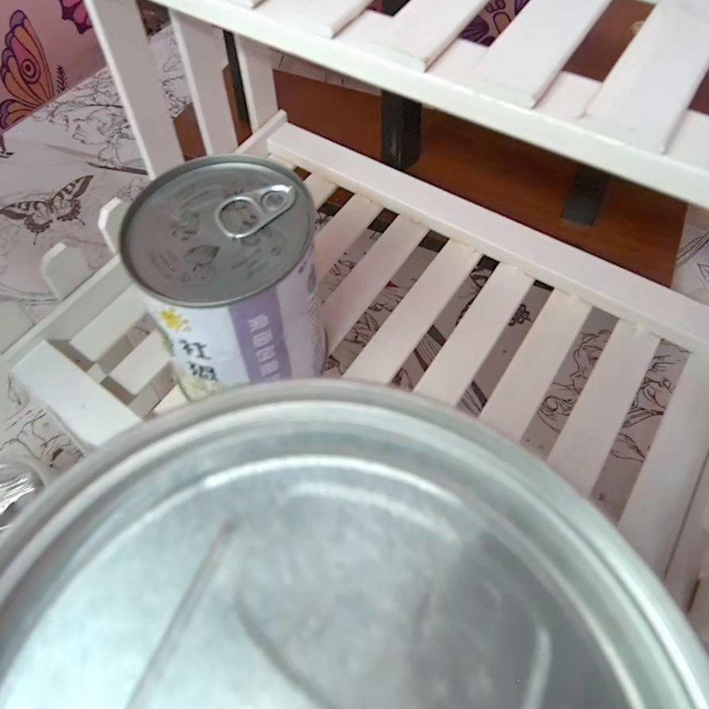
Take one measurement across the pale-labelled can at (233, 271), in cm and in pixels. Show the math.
True size ≈ 6.1 cm
Edges: (142, 289), (311, 257)
Size in pixels = √((311 - 142)² + (289 - 257)²) = 172 px
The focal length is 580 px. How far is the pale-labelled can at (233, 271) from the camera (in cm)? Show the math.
Distance = focal length · true size / size in pixels = 580 · 6.1 / 172 = 20.6 cm
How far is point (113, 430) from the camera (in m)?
0.255
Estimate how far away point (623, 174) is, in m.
0.140
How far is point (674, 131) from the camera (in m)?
0.135
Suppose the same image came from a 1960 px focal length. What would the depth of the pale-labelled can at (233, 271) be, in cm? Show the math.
Distance = focal length · true size / size in pixels = 1960 · 6.1 / 172 = 69.5 cm
